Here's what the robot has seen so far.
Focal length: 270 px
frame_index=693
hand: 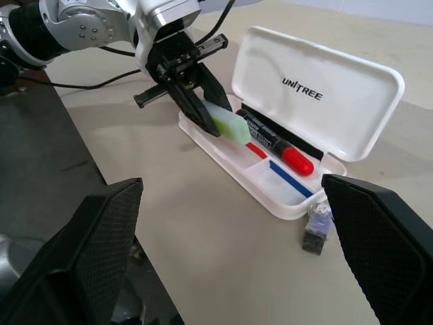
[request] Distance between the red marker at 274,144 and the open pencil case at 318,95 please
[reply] roughly 65 mm
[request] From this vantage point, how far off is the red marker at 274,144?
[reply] roughly 276 mm
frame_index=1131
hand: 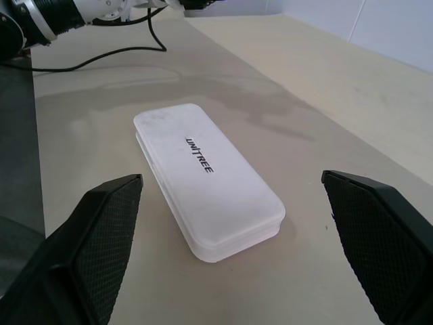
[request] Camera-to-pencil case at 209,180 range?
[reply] roughly 240 mm
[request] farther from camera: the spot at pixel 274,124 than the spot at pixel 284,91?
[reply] nope
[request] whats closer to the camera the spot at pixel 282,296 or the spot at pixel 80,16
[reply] the spot at pixel 282,296
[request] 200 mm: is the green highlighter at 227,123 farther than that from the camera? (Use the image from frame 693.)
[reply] yep
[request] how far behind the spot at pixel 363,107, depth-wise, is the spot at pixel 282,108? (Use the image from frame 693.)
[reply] roughly 72 mm
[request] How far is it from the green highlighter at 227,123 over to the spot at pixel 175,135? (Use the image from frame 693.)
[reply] roughly 100 mm
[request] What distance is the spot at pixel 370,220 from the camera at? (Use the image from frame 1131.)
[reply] roughly 72 mm
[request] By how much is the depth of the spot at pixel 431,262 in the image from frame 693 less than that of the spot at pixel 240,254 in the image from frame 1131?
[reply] 154 mm
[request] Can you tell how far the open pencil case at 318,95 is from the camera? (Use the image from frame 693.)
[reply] roughly 262 mm
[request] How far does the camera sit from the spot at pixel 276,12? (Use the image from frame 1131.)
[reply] roughly 868 mm
